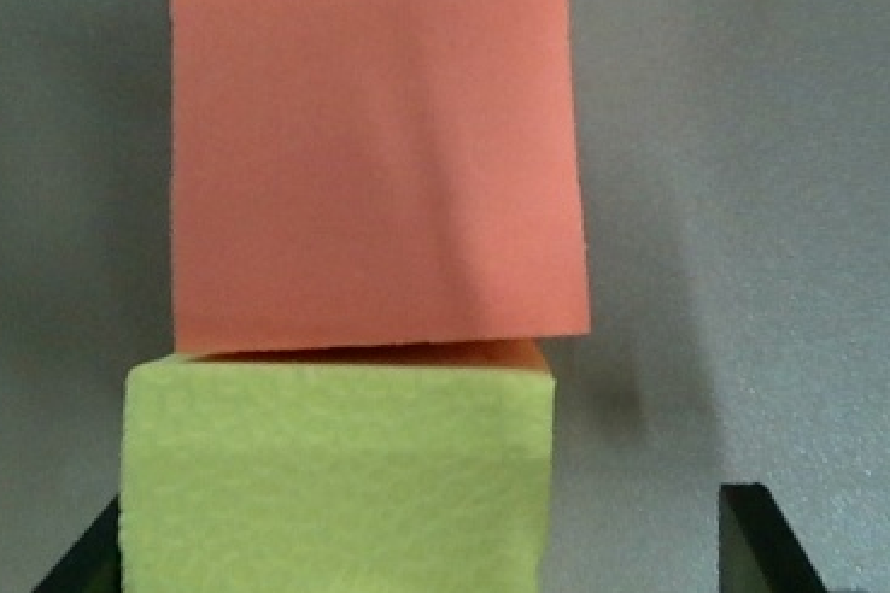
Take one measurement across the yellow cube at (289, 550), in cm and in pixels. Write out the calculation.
True size ≈ 5.6 cm
Endpoints: (118, 548), (540, 553)
Apparent size = √((540 - 118)² + (553 - 548)²) = 422 px
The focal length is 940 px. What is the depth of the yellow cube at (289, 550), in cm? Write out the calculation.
Depth = focal length × true size / apparent size = 940 × 5.6 / 422 = 12.5 cm
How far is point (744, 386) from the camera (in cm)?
18.3
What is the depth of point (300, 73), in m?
0.133
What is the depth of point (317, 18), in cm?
13.4
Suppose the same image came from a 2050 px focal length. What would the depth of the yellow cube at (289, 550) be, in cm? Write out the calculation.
Depth = focal length × true size / apparent size = 2050 × 5.6 / 422 = 27.2 cm
